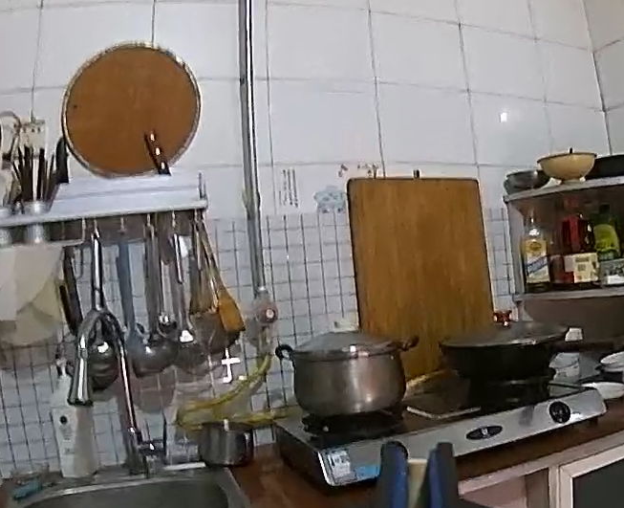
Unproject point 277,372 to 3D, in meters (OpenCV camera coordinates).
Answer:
(-0.093, 0.307, 1.520)

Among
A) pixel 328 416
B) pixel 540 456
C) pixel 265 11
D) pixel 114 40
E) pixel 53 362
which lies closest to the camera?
pixel 540 456

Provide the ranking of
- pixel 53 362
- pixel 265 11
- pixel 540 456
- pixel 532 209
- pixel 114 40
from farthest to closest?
pixel 532 209 > pixel 265 11 > pixel 114 40 > pixel 53 362 > pixel 540 456

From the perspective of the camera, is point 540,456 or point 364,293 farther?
point 364,293

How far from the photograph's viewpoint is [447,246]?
67.34 inches

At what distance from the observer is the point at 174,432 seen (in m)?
1.391

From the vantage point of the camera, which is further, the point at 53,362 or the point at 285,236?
the point at 285,236

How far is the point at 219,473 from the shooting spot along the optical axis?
1267 millimetres

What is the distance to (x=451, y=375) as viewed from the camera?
157.9cm

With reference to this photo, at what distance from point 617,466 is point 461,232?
833mm

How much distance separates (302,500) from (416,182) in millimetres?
1005

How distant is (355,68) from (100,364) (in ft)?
3.568

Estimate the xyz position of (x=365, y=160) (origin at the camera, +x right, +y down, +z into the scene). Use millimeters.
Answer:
(150, -270, 1682)

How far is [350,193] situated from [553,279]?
68.5 cm

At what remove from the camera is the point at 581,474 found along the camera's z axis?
44.50 inches

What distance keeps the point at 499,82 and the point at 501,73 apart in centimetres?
4.0

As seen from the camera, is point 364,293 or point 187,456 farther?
point 364,293

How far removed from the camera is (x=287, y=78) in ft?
5.363

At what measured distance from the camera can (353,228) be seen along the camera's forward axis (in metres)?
1.633

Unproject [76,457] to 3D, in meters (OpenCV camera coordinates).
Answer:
(-0.588, 0.472, 1.293)

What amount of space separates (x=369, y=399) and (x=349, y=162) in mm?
738

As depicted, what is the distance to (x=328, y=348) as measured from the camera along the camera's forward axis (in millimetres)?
1205

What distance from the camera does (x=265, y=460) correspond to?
52.10 inches
